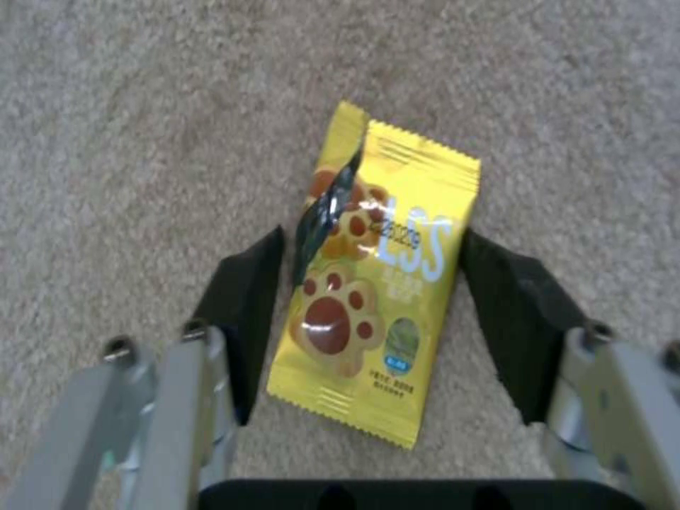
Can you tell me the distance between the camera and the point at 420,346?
0.119 meters

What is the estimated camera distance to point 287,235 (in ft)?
0.424

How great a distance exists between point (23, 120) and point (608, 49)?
0.697 feet

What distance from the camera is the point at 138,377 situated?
7.5 cm

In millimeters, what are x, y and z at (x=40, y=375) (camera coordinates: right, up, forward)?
(-120, -35, 137)

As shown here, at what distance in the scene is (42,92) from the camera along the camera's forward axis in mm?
130

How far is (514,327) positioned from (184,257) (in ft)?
0.372

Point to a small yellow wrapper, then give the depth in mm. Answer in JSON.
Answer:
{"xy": [375, 297], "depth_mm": 119}

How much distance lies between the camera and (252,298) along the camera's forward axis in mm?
92

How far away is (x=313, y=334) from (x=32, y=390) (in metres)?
0.116

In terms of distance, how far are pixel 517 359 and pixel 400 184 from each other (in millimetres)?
55

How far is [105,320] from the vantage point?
0.441ft

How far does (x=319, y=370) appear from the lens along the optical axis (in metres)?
0.120

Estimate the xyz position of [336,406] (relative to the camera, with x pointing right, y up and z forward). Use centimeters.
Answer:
(-0.2, -3.9, 12.1)

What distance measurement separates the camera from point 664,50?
0.113 meters
